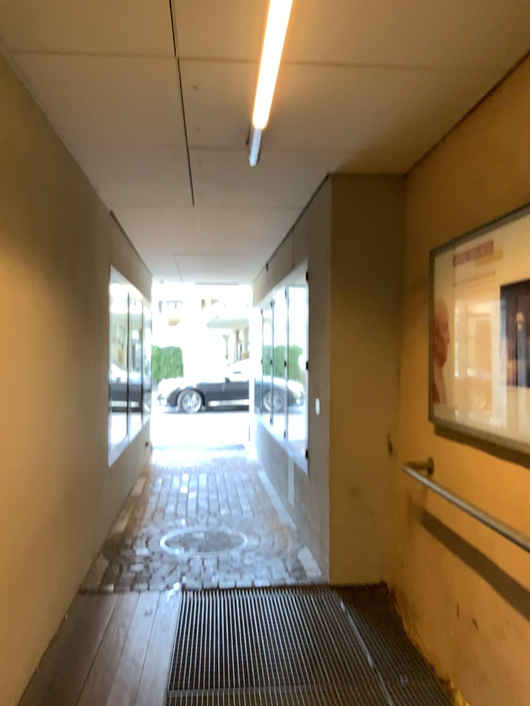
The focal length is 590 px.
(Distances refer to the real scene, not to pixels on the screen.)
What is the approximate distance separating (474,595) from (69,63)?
8.89 feet

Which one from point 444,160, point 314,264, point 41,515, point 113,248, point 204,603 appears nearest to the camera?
point 41,515

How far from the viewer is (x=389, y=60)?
2.25 m

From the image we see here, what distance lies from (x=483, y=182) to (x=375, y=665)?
227cm

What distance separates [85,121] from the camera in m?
2.86

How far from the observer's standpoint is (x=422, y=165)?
3453mm

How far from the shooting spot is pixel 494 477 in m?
2.37

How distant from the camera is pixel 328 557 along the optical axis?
3805mm

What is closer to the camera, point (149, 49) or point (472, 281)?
point (149, 49)

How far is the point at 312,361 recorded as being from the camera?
14.0ft

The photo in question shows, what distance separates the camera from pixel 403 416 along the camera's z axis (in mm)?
3645

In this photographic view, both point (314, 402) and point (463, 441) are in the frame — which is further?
point (314, 402)

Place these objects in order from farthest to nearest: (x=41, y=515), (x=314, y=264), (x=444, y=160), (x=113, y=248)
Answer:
(x=113, y=248) → (x=314, y=264) → (x=444, y=160) → (x=41, y=515)

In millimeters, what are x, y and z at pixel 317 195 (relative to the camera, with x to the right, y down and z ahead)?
(346, -1047, 3994)

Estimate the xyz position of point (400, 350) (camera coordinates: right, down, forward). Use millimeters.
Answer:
(841, -4, 3713)

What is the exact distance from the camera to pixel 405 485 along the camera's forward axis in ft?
11.4

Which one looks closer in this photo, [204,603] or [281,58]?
[281,58]

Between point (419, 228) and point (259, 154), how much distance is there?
1.04 meters

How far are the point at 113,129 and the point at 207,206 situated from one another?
4.81ft

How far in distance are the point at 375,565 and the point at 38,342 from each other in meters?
2.46

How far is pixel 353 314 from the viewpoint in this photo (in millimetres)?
3736

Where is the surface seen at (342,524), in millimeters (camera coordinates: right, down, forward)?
(484, 1100, 3760)

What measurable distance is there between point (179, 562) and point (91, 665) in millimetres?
1347
